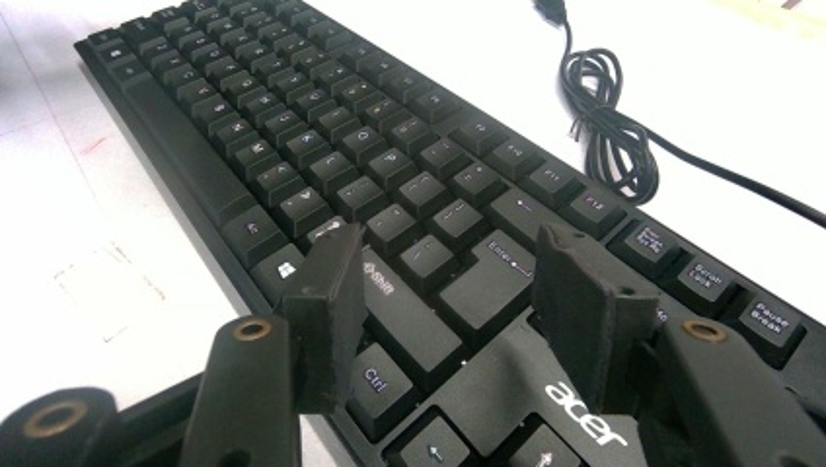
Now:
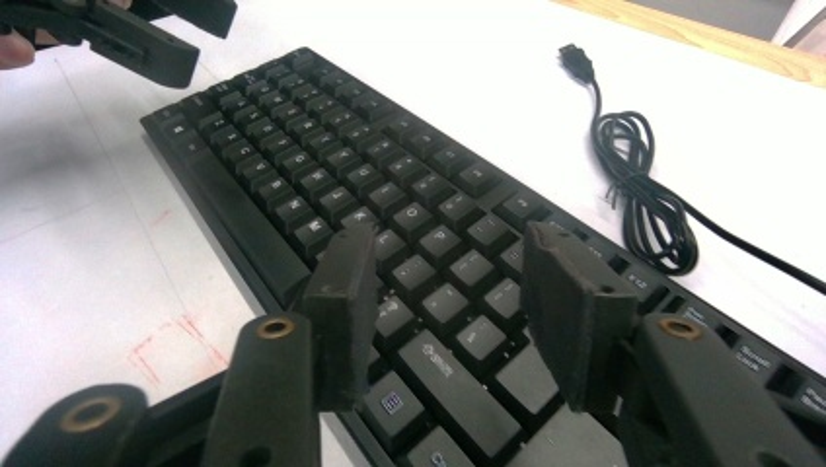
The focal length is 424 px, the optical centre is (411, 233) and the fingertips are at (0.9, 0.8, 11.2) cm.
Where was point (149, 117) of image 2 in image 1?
[84, 41]
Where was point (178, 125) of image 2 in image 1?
[115, 49]
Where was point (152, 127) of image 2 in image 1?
[88, 51]
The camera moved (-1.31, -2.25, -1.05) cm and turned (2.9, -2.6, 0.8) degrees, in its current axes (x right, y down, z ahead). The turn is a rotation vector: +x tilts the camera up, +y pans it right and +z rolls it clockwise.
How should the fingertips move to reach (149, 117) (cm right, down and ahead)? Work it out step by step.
Match in image 1: (84, 41)
Lens distortion: small
Without the rotation = (84, 41) rotated by (-2.9, 2.6, -0.8) degrees = (118, 76)
Shift in y = 76 - 117 = -41 px
Pixels from centre = 76 - 233 = -157 px
Depth = (focal length × move down - pixels from centre × move ahead) / shift = (424 × (-2.25) - (-157) × (-1.05)) / (-41) = (-954 - 164.85) / (-41) = -1118.85 / (-41) = 27.3 cm
Right of the camera ≈ -17.0 cm
Down from the camera ≈ -7.6 cm
Offset = (right, down, depth) - fingertips = (-17.0, -7.6, 27.3) - (0.9, 0.8, 11.2) = (-17.9, -8.4, 16.1) cm
Is that point where the fingertips would close? no
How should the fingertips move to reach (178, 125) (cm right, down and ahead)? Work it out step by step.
Match in image 1: (115, 49)
Lens distortion: small
Without the rotation = (115, 49) rotated by (-2.9, 2.6, -0.8) degrees = (146, 83)
Shift in y = 83 - 125 = -42 px
Pixels from centre = 83 - 233 = -150 px
Depth = (focal length × move down - pixels from centre × move ahead) / shift = (424 × (-2.25) - (-150) × (-1.05)) / (-42) = (-954 - 157.5) / (-42) = -1111.5 / (-42) = 26.5 cm
Right of the camera = (x - centre x) × depth / focal length = (178 - 411) × 26.5 / 424 = -14.6 cm
Down from the camera = (y - centre y) × depth / focal length = (125 - 233) × 26.5 / 424 = -6.8 cm
Offset = (right, down, depth) - fingertips = (-14.6, -6.8, 26.5) - (0.9, 0.8, 11.2) = (-15.5, -7.6, 15.3) cm
Is that point where the fingertips would close? no
